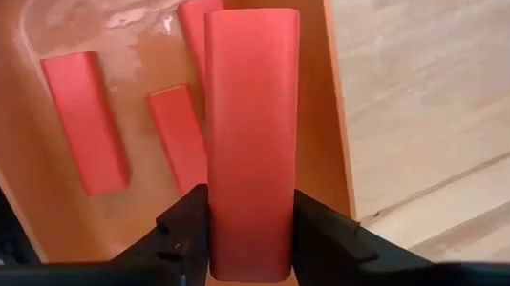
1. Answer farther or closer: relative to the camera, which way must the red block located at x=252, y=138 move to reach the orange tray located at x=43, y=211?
farther
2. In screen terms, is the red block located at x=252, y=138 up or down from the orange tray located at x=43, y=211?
up
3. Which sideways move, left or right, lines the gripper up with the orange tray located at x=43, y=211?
left
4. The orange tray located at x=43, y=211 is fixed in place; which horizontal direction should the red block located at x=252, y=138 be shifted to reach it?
left
